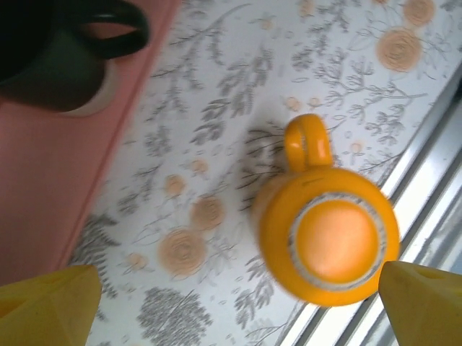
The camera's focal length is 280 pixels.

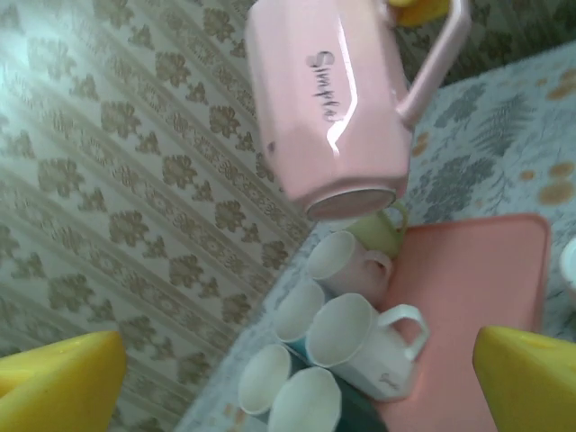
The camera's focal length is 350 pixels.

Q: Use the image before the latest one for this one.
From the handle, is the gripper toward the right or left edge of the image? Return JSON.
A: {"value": "left"}
